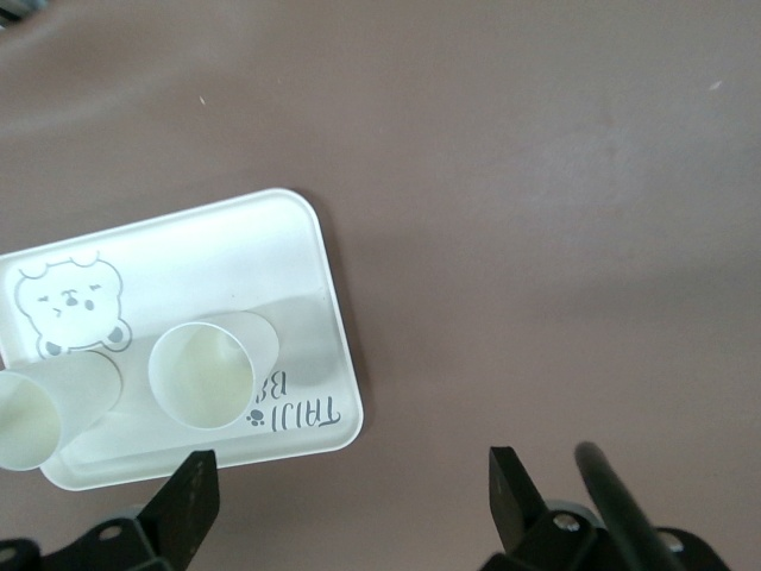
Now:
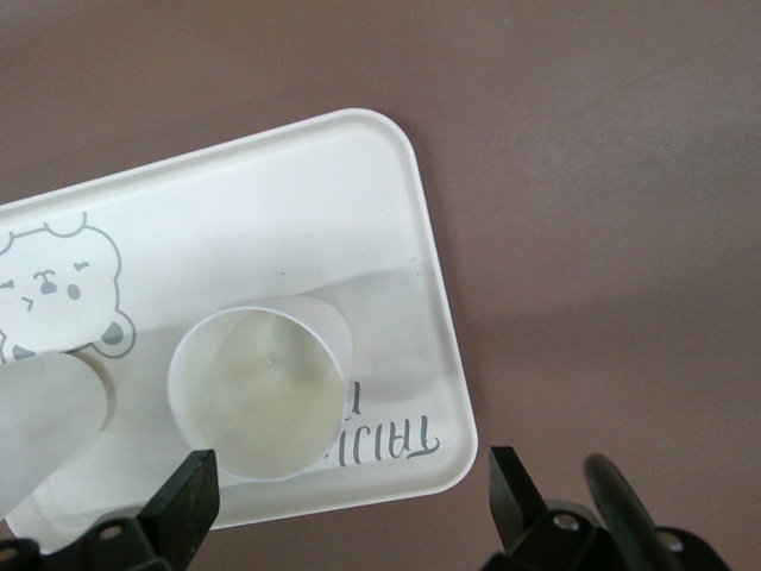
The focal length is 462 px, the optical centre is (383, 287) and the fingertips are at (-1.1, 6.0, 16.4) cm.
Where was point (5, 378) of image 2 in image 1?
[43, 371]
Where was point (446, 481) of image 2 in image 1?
[343, 442]
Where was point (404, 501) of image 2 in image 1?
[316, 455]
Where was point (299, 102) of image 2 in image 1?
[241, 182]
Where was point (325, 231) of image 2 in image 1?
[260, 268]
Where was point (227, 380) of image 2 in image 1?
[189, 369]
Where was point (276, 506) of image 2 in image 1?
[229, 457]
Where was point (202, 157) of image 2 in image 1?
[178, 217]
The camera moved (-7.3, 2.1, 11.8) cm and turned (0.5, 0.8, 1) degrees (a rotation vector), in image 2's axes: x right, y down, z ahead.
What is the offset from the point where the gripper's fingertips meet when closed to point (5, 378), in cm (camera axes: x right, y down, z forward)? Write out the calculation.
Same point in image 1: (43, 371)
Lens distortion: small
Without the rotation = (43, 371) rotated by (-0.5, -0.8, -1) degrees = (34, 382)
Parallax in x = 34 − 5 = 29 px
Pixels from centre = 34 − 383 = -349 px
Depth = (focal length × move right − pixels from centre × move ahead) ÷ parallax = (462 × (-7.3) − (-349) × 11.8) ÷ 29 = (-3372.6 − (-4118.2)) ÷ 29 = 745.6 ÷ 29 = 25.7 cm
Right of the camera ≈ -21.3 cm
Down from the camera ≈ 5.2 cm
From the fingertips = (right, down, depth) − fingertips = (-21.3, 5.2, 25.7) − (-1.1, 6.0, 16.4) = (-20.2, -0.8, 9.3) cm
Is that point where the fingertips would close? no
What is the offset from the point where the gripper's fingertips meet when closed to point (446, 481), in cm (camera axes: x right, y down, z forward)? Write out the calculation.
Same point in image 1: (343, 442)
Lens distortion: small
Without the rotation = (343, 442) rotated by (-0.5, -0.8, -1) degrees = (339, 447)
Parallax in x = 339 − 446 = -107 px
Pixels from centre = 339 − 383 = -44 px
Depth = (focal length × move right − pixels from centre × move ahead) ÷ parallax = (462 × (-7.3) − (-44) × 11.8) ÷ (-107) = (-3372.6 − (-519.2)) ÷ (-107) = -2853.4 ÷ (-107) = 26.7 cm
Right of the camera = (x − centre x) × depth ÷ focal length = (446 − 383) × 26.7 ÷ 462 = 3.6 cm
Down from the camera = (y − centre y) × depth ÷ focal length = (481 − 287) × 26.7 ÷ 462 = 11.2 cm
From the fingertips = (right, down, depth) − fingertips = (3.6, 11.2, 26.7) − (-1.1, 6.0, 16.4) = (4.7, 5.2, 10.3) cm
Is that point where the fingertips would close? no
